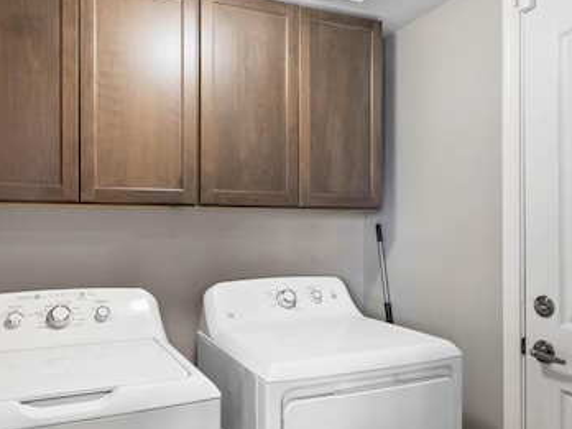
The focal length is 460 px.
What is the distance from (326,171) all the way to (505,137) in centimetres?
72

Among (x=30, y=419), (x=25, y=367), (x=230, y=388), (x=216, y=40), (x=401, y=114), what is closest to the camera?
(x=30, y=419)

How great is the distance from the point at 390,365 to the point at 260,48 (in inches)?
53.4

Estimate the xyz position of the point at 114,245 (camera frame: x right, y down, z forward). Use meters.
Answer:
(-0.76, 0.14, 1.97)

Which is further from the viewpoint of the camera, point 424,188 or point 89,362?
point 424,188

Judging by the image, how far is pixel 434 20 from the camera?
6.93ft

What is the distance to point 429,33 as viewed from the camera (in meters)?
2.14

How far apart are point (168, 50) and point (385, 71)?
45.0 inches

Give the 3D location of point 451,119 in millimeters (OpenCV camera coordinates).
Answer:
(689, -396, 2002)

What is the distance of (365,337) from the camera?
170 centimetres

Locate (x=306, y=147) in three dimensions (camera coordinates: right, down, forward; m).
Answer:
(0.08, -0.29, 2.04)

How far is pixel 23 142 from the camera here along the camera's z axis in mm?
1568

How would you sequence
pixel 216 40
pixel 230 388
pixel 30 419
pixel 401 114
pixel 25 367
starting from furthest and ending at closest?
pixel 401 114, pixel 216 40, pixel 230 388, pixel 25 367, pixel 30 419

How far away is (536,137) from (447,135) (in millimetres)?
428

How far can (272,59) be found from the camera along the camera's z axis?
78.1 inches

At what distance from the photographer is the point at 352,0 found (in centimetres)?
203

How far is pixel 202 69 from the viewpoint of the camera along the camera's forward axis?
1841mm

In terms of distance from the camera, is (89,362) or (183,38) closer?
(89,362)

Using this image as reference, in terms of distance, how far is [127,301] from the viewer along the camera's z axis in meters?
1.74

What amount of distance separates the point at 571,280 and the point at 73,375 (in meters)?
1.57

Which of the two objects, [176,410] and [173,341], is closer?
[176,410]

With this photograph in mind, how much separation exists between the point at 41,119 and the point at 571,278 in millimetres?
1862

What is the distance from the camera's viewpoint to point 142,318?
1734mm
